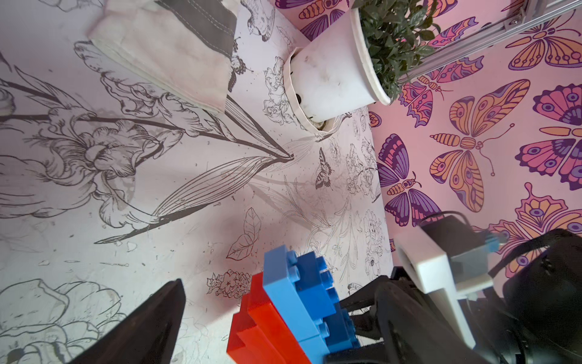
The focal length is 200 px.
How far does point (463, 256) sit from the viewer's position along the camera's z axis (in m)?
0.128

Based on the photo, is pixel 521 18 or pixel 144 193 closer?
pixel 144 193

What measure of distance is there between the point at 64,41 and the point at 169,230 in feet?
0.546

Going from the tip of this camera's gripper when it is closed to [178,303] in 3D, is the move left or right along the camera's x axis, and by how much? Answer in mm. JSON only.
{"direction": "left", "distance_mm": 48}

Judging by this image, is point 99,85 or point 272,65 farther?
point 272,65

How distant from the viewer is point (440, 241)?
13.7 centimetres

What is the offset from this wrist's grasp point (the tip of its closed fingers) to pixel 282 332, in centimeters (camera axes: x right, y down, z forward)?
(0.0, 6.1, 6.3)

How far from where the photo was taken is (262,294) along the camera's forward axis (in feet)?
0.504

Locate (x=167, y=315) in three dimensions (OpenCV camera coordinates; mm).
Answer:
(-48, 53, 85)

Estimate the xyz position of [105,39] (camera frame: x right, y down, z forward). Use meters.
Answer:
(-0.153, -0.113, 0.177)

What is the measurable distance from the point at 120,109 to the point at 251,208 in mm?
166

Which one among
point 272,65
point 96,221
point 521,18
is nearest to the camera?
point 96,221

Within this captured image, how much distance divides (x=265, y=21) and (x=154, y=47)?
23.3 centimetres

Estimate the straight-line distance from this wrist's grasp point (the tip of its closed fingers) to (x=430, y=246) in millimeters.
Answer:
109

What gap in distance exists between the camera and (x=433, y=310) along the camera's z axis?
169mm

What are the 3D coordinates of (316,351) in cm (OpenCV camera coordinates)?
(2.8, 13.1, 16.6)

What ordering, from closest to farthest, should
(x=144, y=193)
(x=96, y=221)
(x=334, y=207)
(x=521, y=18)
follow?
1. (x=96, y=221)
2. (x=144, y=193)
3. (x=334, y=207)
4. (x=521, y=18)

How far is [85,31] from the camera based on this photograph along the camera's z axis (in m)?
0.172

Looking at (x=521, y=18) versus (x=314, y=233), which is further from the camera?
(x=521, y=18)

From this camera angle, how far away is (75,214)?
0.150m

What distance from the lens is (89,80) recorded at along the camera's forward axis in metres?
0.169

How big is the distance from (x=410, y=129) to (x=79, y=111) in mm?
800

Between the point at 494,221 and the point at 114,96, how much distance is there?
0.823 metres

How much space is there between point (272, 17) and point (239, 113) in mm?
227

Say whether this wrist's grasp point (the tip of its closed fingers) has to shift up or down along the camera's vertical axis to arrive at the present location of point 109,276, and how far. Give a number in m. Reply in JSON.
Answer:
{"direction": "down", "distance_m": 0.021}

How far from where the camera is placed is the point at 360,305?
201 millimetres

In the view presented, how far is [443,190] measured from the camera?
0.619 m
